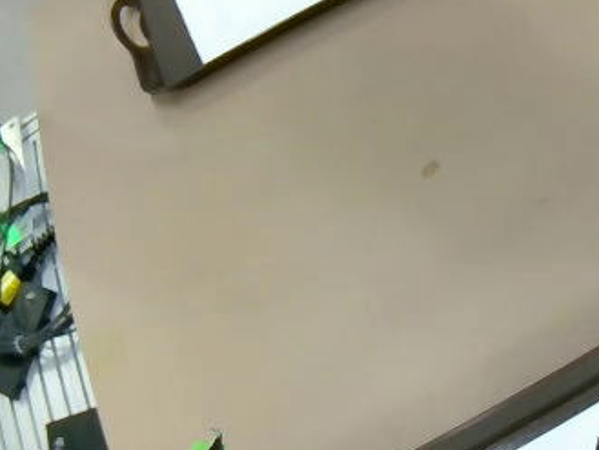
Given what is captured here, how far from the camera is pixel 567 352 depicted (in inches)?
15.16

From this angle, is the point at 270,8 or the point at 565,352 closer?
the point at 565,352

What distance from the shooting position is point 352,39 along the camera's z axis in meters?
0.558

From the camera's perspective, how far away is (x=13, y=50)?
215.5 cm

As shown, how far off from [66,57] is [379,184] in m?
0.420

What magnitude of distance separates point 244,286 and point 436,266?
0.147 metres

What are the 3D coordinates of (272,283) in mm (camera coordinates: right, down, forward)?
(-21, 43, 493)

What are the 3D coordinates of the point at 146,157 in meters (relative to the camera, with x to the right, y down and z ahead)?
(-0.140, -0.062, 0.595)

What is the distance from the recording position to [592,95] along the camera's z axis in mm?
451

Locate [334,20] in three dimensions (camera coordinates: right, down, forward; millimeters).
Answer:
(27, -182, 575)

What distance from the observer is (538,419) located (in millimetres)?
378

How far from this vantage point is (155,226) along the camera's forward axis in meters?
0.558

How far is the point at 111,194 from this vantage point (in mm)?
594

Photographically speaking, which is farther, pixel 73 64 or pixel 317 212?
pixel 73 64

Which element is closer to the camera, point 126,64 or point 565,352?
point 565,352

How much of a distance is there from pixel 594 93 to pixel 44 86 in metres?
0.560

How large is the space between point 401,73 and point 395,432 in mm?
281

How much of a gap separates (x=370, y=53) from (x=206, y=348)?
27.4 cm

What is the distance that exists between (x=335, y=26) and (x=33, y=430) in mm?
478

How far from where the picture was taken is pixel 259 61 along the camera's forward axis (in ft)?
1.935

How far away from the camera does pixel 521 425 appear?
38.0 centimetres
